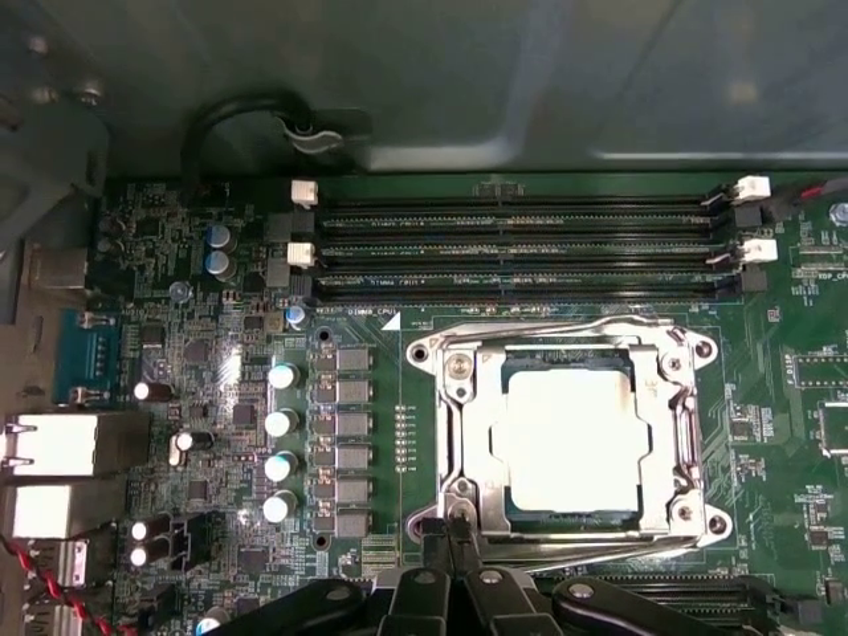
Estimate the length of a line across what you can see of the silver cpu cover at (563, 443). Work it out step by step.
Actual size ≈ 8.3 cm
Edges: (438, 450), (700, 437)
Size in pixels = √((700 − 438)² + (450 − 437)²) = 262 px
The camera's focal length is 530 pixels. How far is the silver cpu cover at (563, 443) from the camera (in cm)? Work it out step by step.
Distance = focal length × actual size ÷ size in pixels = 530 × 8.3 ÷ 262 = 16.8 cm
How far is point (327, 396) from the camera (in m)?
0.171
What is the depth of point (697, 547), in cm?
16.4
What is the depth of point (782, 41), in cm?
12.0
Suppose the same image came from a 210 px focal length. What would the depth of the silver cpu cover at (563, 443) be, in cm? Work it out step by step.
Distance = focal length × actual size ÷ size in pixels = 210 × 8.3 ÷ 262 = 6.7 cm
